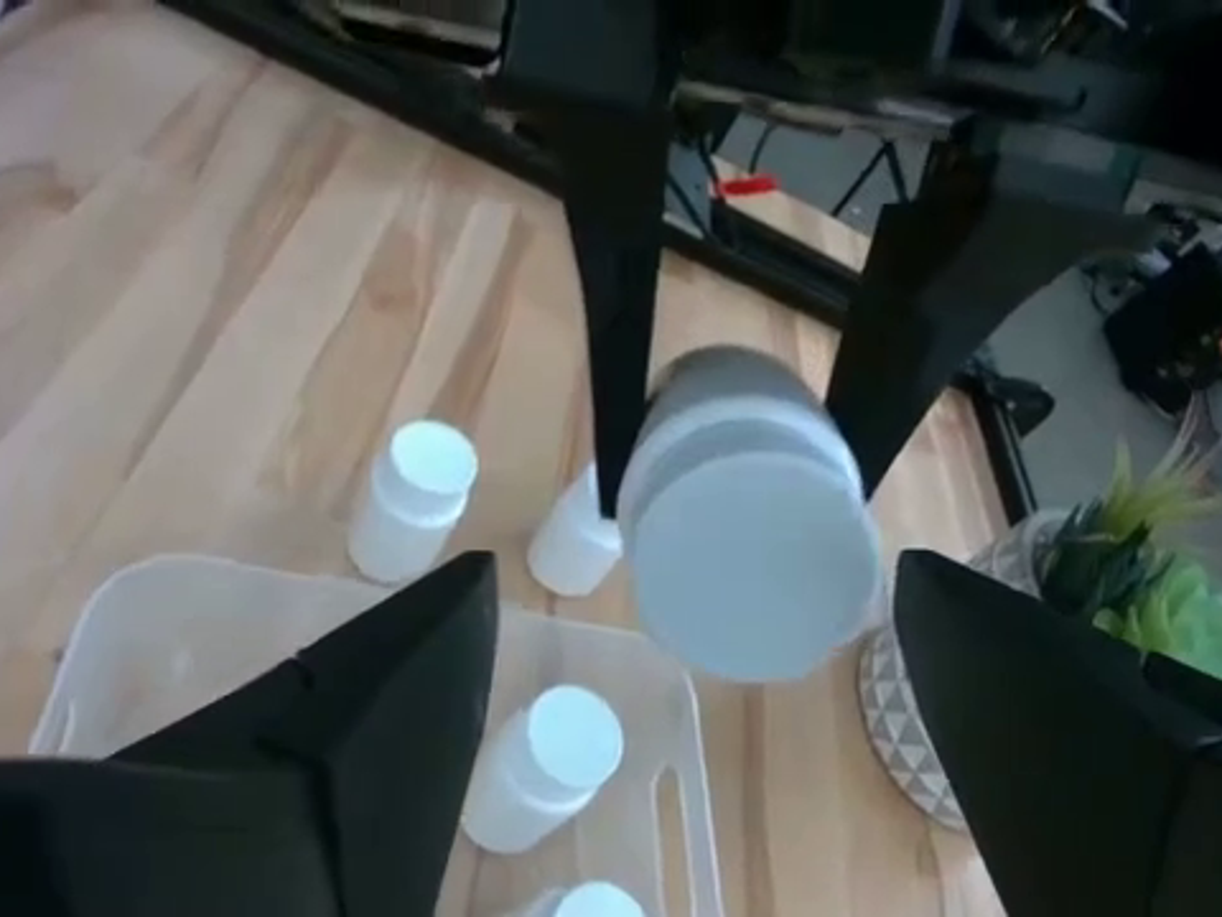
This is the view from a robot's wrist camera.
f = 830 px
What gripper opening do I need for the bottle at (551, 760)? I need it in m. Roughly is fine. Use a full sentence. The bottle at (551, 760) is roughly 0.04 meters across.
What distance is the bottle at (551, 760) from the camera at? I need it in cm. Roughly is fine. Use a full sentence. In camera coordinates, the bottle at (551, 760) has a depth of 27 centimeters.
